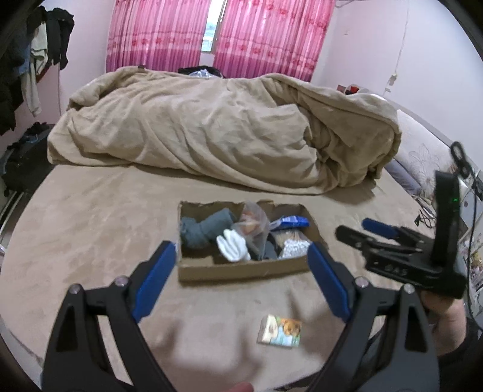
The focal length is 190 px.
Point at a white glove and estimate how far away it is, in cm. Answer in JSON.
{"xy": [234, 249], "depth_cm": 25.2}
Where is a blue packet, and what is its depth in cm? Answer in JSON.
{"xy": [290, 222], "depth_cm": 33.5}
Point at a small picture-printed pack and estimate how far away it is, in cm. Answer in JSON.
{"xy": [281, 332], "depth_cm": 21.4}
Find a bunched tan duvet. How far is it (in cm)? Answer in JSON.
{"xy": [229, 130], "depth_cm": 43.2}
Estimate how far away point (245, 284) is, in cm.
28.4
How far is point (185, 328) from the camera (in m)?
0.210
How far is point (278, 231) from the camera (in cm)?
34.9
